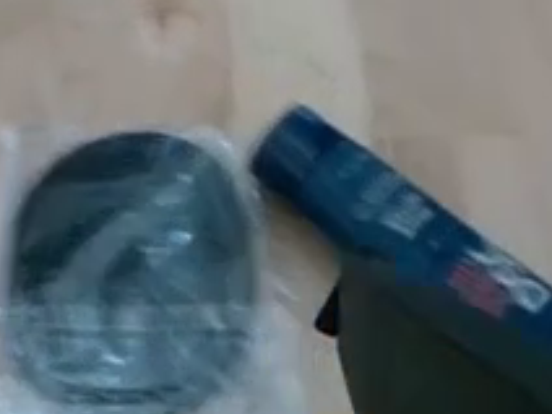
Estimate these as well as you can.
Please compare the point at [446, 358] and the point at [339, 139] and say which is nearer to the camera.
point at [446, 358]
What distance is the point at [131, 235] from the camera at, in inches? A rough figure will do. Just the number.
10
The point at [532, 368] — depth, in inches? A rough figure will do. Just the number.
3
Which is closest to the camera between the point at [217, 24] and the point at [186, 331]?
point at [186, 331]
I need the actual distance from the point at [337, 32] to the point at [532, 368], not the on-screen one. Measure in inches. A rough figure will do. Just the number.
10
